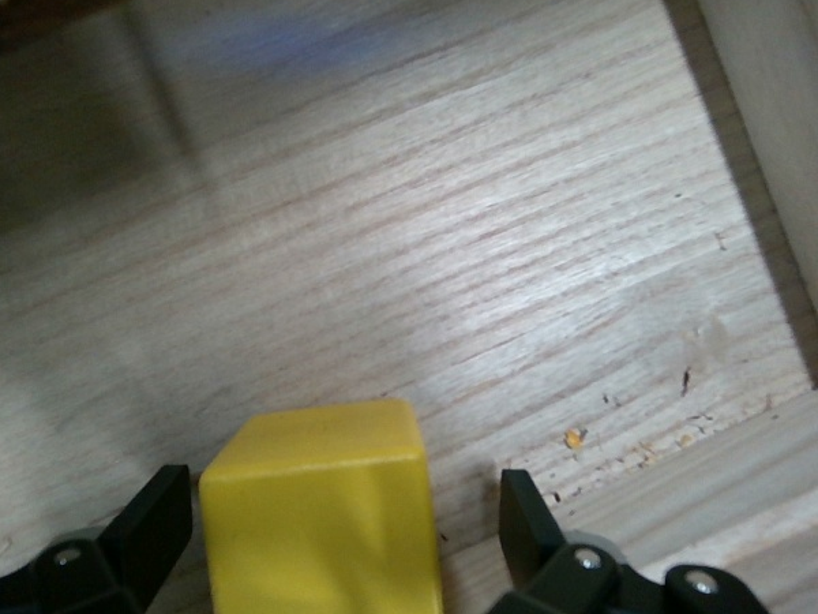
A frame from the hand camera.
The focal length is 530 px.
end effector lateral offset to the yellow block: Left: 0.004 metres
